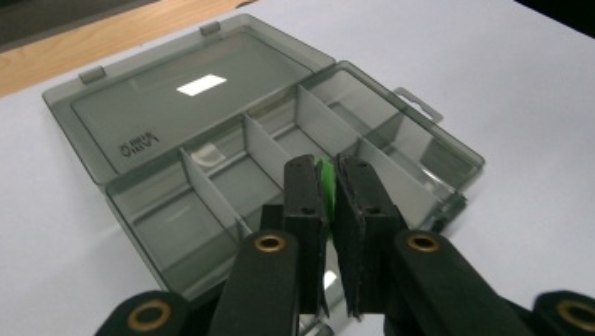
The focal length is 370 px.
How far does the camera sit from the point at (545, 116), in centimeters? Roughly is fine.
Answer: 32 cm
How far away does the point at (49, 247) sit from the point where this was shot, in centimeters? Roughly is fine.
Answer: 22 cm
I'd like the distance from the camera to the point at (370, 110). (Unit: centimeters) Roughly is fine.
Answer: 29 cm
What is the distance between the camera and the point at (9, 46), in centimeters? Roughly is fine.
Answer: 123 cm
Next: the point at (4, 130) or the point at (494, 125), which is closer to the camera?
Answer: the point at (4, 130)
